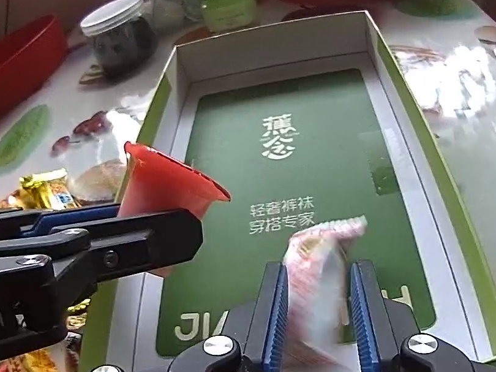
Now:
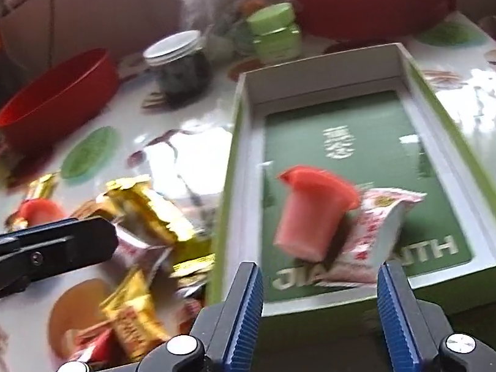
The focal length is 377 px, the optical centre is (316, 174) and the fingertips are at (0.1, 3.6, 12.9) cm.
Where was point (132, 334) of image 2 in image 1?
out of view
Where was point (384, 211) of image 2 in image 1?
[314, 253]
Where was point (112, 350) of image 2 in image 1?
out of view
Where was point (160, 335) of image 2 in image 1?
out of view
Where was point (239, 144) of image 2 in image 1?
[157, 133]
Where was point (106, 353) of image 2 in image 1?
out of view
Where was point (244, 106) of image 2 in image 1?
[171, 85]
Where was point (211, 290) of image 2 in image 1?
[85, 341]
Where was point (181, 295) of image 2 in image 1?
[67, 341]
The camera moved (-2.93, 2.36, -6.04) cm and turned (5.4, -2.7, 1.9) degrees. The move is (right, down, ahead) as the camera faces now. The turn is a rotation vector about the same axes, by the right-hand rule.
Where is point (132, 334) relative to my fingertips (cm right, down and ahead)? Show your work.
In image 1: out of view, so can't triangulate
Depth by eye ~ 17.2 cm
Right of the camera ~ -9.9 cm
Down from the camera ~ 8.6 cm
From the fingertips = (right, down, depth) - fingertips = (-9.9, 8.6, 17.2) - (0.1, 3.6, 12.9) = (-10.0, 5.0, 4.3) cm
Would closing now pinch that exact spot? no
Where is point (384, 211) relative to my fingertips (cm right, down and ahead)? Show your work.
In image 1: (314, 253)
Lens distortion: small
Without the rotation = (314, 253) rotated by (-5.4, 2.7, -1.9) degrees = (335, 291)
Parallax in y = 291 - 211 = 80 px
Pixels from centre = 291 - 174 = 117 px
Depth = (focal length * move down - pixels from centre * move ahead) / parallax = (377 * 2.36 - 117 * (-6.04)) / 80 = (889.72 - (-706.68)) / 80 = 1596.4 / 80 = 20.0 cm
Right of the camera = (x - centre x) * depth / focal length = (384 - 316) * 20.0 / 377 = 3.6 cm
Down from the camera = (y - centre y) * depth / focal length = (211 - 174) * 20.0 / 377 = 2.0 cm
From the fingertips = (right, down, depth) - fingertips = (3.6, 2.0, 20.0) - (0.1, 3.6, 12.9) = (3.5, -1.6, 7.1) cm
Would closing now pinch that exact spot? no
